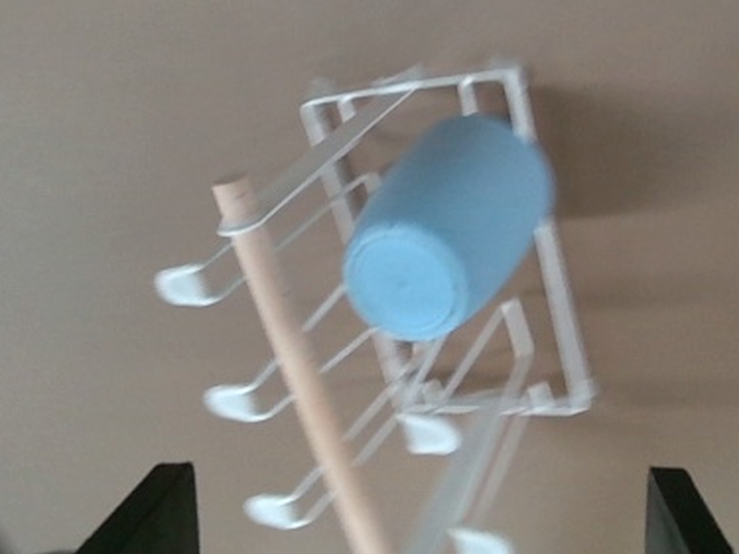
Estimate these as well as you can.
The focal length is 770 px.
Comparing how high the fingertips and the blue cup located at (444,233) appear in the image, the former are lower.
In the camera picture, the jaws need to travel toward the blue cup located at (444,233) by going up.
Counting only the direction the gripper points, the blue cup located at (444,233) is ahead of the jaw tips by 13cm.
